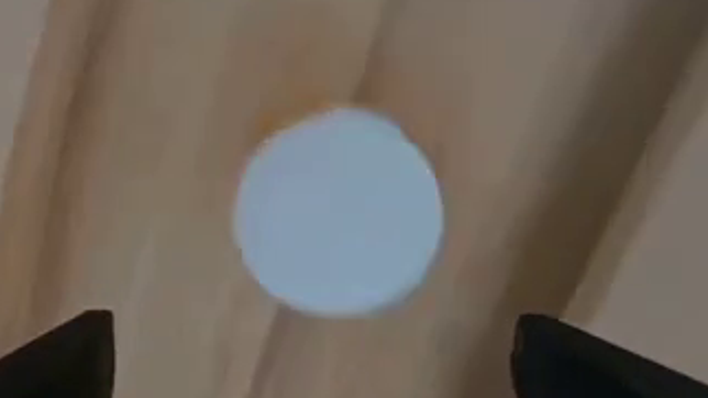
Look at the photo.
Input: Pick the nearer of point (69, 352) and point (75, 139). Reply in plain English.
Output: Of point (75, 139) and point (69, 352), the one nearer the lens is point (69, 352).
Input: What's the z-distance of point (179, 183) from the camera, in millimetres? Reply in plain English.
Output: The depth of point (179, 183) is 215 mm.
Input: Which is closest to the camera between point (282, 146) and point (220, 245)? Reply in plain English.
Output: Comparing how far point (282, 146) and point (220, 245) are from the camera, the nearer is point (282, 146).
Input: Please tell me the depth of point (34, 47) as seen from the camera. Answer in millimetres. Reply in plain English.
Output: Point (34, 47) sits 200 mm from the camera.
Input: What's the z-distance of point (522, 53) from the camera, in millimetres? Reply in plain English.
Output: Relative to the camera, point (522, 53) sits at a depth of 222 mm.
